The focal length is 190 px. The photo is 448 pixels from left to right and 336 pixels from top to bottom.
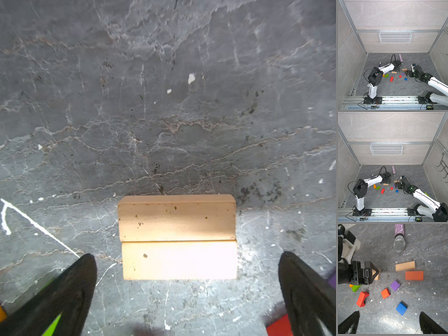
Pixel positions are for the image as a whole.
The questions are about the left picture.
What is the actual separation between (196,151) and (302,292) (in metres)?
0.09

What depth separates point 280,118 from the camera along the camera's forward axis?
11.8cm

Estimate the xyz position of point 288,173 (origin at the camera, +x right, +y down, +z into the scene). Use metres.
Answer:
(0.084, 0.003, 0.122)

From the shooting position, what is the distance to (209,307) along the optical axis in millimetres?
143

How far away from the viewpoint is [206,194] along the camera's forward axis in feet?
0.43

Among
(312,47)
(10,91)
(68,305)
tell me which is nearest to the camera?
(68,305)

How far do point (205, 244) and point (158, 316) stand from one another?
0.07 m

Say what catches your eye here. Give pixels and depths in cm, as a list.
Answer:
- tan block (177,217): 11.9 cm

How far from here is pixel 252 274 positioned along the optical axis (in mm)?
135

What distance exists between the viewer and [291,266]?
8.0cm

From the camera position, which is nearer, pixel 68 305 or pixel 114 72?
pixel 68 305

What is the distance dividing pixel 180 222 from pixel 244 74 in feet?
0.32

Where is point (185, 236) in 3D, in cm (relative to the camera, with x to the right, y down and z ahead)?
(1.2, 4.0, 12.0)

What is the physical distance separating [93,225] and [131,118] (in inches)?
3.00

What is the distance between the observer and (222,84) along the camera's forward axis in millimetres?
119

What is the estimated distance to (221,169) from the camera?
0.13 meters

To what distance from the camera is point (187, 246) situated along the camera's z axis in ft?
0.40

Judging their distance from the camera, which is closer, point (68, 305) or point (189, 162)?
point (68, 305)
